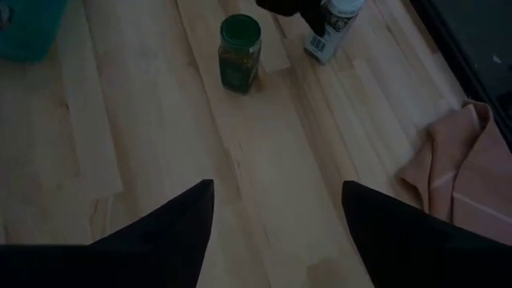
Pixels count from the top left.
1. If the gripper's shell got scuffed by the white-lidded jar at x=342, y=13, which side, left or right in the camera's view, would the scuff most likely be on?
Right
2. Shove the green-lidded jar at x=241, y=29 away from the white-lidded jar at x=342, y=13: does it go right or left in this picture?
Left
